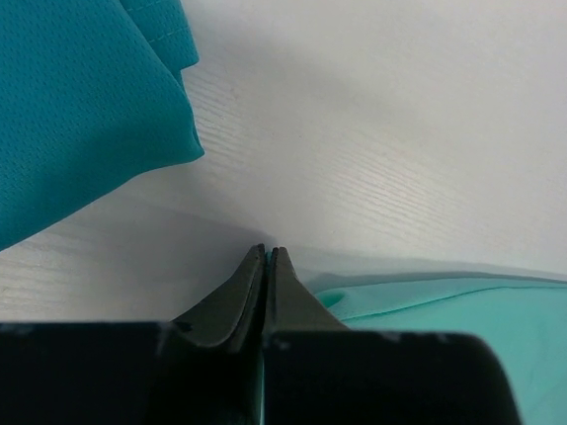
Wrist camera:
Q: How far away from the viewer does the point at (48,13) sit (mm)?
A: Its depth is about 81 mm.
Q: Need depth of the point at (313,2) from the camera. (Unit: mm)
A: 138 mm or so.
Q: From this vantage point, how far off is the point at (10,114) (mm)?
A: Around 86 mm.
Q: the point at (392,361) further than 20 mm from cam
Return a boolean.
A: True
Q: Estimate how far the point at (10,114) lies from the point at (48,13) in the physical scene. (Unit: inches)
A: roughly 0.9 in
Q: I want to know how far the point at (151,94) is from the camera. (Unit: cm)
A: Around 9.4 cm.
